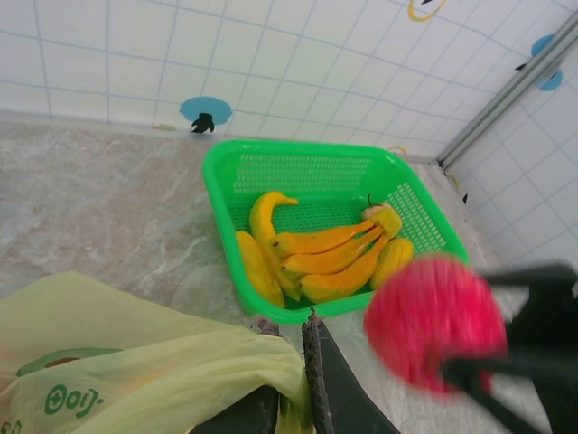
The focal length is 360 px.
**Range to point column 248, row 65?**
567 millimetres.

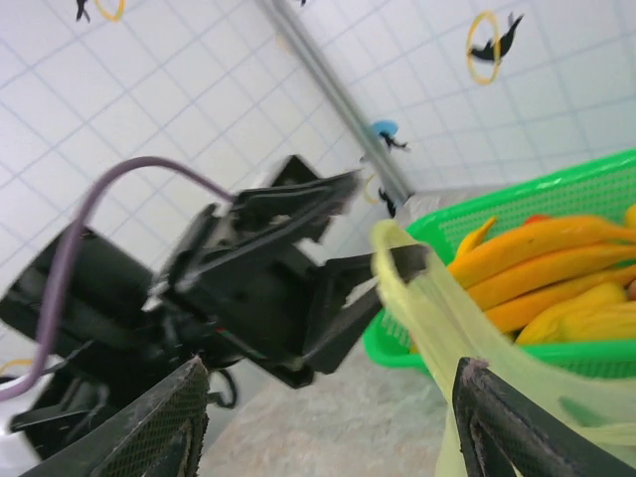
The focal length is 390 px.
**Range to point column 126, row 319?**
225 millimetres.

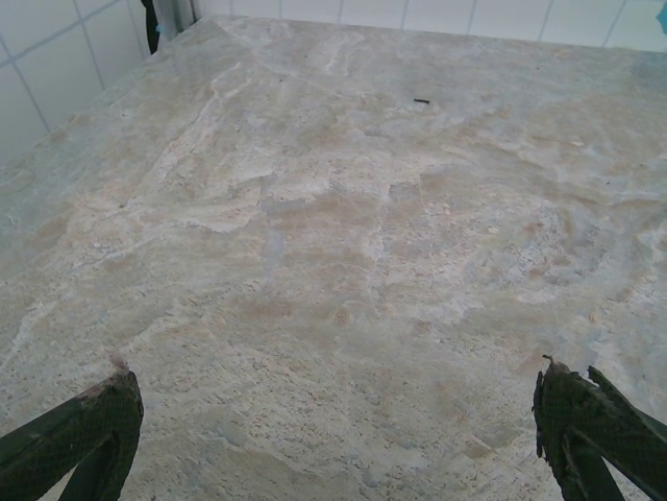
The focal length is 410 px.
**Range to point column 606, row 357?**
160 millimetres.

